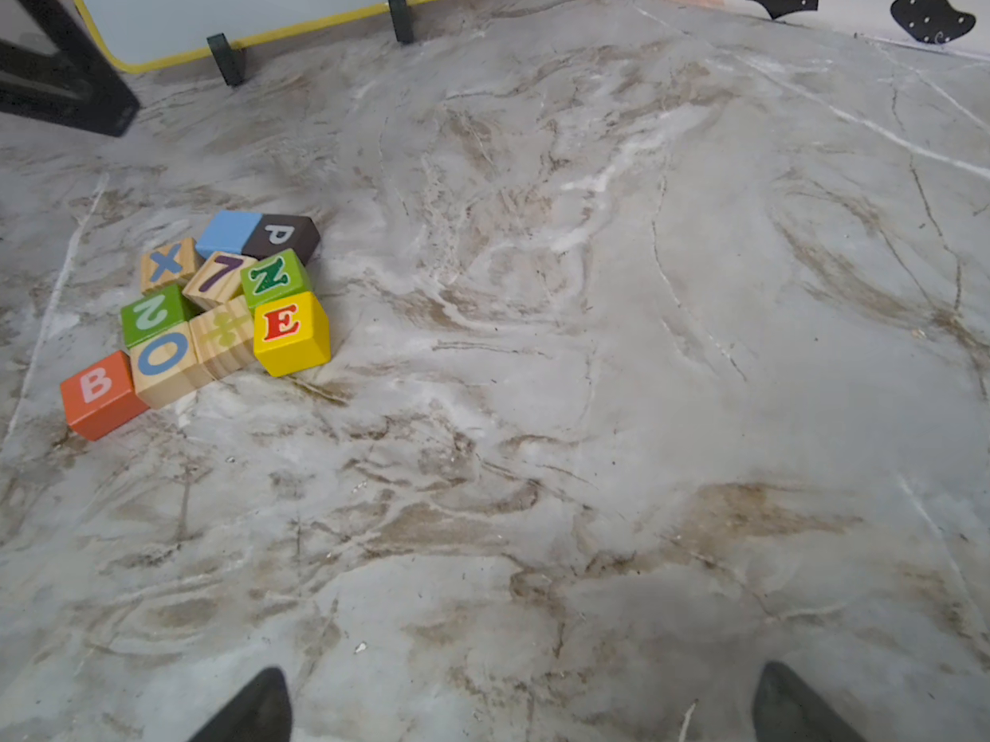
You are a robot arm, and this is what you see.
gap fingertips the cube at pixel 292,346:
19.5 centimetres
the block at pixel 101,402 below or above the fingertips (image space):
above
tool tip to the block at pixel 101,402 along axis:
15.1 centimetres
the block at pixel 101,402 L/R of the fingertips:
left
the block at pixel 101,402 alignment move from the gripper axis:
19.4 centimetres left, then 2.7 centimetres down
